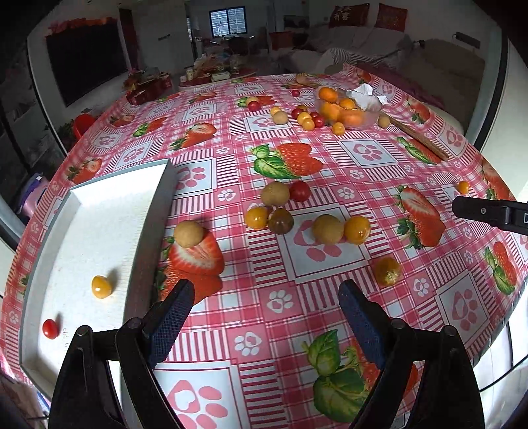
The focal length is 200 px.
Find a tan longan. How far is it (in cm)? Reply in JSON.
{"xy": [189, 233], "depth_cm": 16.6}
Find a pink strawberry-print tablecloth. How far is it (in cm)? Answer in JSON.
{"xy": [330, 158], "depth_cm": 24.9}
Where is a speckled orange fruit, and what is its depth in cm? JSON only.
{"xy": [387, 271], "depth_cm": 13.9}
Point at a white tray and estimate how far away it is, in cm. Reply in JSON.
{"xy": [99, 231], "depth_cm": 19.4}
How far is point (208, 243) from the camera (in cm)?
18.3
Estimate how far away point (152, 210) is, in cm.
16.7
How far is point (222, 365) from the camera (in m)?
0.119
